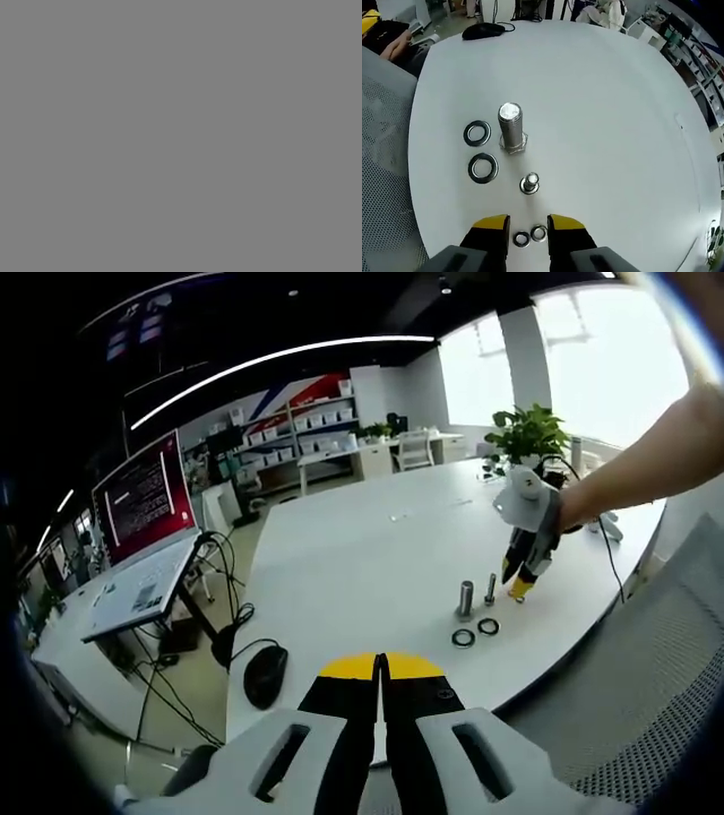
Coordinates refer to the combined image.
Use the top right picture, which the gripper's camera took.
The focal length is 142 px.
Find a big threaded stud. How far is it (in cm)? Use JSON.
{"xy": [510, 126], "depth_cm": 11.1}
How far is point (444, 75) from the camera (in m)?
0.21
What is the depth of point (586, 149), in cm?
16.7
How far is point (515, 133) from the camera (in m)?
0.12
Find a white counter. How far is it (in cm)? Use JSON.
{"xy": [601, 114], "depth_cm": 18.5}
